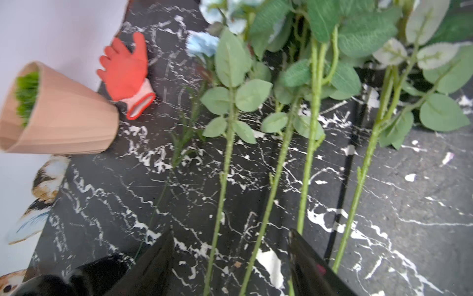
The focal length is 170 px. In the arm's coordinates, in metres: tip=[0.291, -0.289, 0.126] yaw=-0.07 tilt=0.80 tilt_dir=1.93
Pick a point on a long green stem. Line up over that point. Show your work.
Long green stem: at (296, 104)
Where the gripper would land: (265, 214)
Error right in the image ≈ 0.042 m
Error up in the image ≈ 0.102 m
Image right, in the arm's axes = (cos(yaw), sin(yaw)) = (cos(-0.07), sin(-0.07)) = (0.998, -0.070)
Image up, in the arm's axes = (-sin(yaw), cos(yaw)) = (0.070, 0.998)
Move = error right × image right + error up × image up = 0.042 × (0.998, -0.070) + 0.102 × (0.070, 0.998) = (0.049, 0.099) m
New position = tip + move = (0.291, -0.289) + (0.049, 0.099) = (0.340, -0.190) m
Length of the move = √(0.049² + 0.099²) = 0.110 m
Lined up to begin with (within 0.02 m)? 0.110 ≥ 0.02, so no
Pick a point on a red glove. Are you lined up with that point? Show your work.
Red glove: at (124, 75)
Where the gripper would land: (265, 214)
Error right in the image ≈ -0.258 m
Error up in the image ≈ 0.225 m
Image right, in the arm's axes = (cos(yaw), sin(yaw)) = (cos(-0.07), sin(-0.07)) = (0.998, -0.070)
Image up, in the arm's axes = (-sin(yaw), cos(yaw)) = (0.070, 0.998)
Move = error right × image right + error up × image up = -0.258 × (0.998, -0.070) + 0.225 × (0.070, 0.998) = (-0.242, 0.243) m
New position = tip + move = (0.291, -0.289) + (-0.242, 0.243) = (0.049, -0.046) m
Length of the move = √((-0.242)² + 0.243²) = 0.343 m
Lined up (within 0.02 m)? 0.343 ≥ 0.02, so no
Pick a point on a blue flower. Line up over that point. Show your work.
Blue flower: at (201, 43)
Where the gripper would land: (265, 214)
Error right in the image ≈ -0.062 m
Error up in the image ≈ 0.191 m
Image right, in the arm's axes = (cos(yaw), sin(yaw)) = (cos(-0.07), sin(-0.07)) = (0.998, -0.070)
Image up, in the arm's axes = (-sin(yaw), cos(yaw)) = (0.070, 0.998)
Move = error right × image right + error up × image up = -0.062 × (0.998, -0.070) + 0.191 × (0.070, 0.998) = (-0.049, 0.195) m
New position = tip + move = (0.291, -0.289) + (-0.049, 0.195) = (0.242, -0.094) m
Length of the move = √((-0.049)² + 0.195²) = 0.201 m
Lined up to begin with (within 0.02 m)? 0.201 ≥ 0.02, so no
